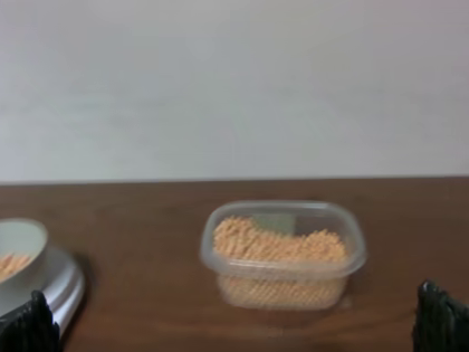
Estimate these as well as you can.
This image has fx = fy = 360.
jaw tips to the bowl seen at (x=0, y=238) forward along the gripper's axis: 26.2 centimetres
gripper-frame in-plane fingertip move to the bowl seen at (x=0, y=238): 24.6 centimetres to the left / 12.8 centimetres down
